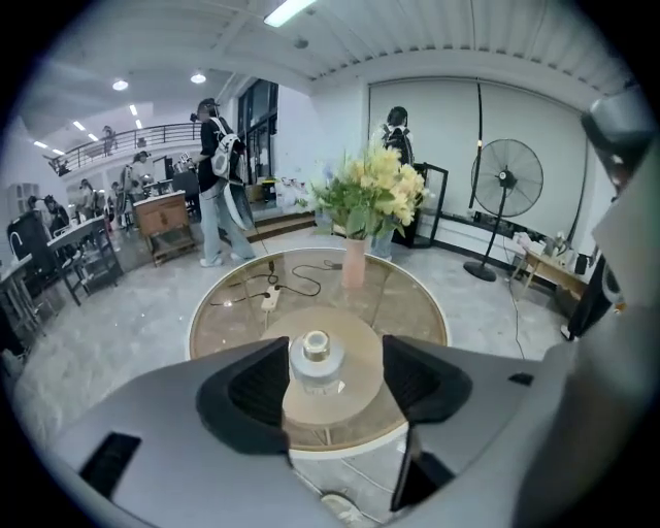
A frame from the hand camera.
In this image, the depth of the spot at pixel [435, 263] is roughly 1.6 m.
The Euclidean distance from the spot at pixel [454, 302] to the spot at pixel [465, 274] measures 0.6 m.
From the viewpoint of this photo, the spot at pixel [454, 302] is 1.0 m away.
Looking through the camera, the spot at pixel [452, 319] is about 0.9 m away.
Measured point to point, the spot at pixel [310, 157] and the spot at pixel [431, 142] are 2.2 m apart.
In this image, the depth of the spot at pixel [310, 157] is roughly 2.8 m.
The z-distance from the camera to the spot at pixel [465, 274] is 1.4 m.
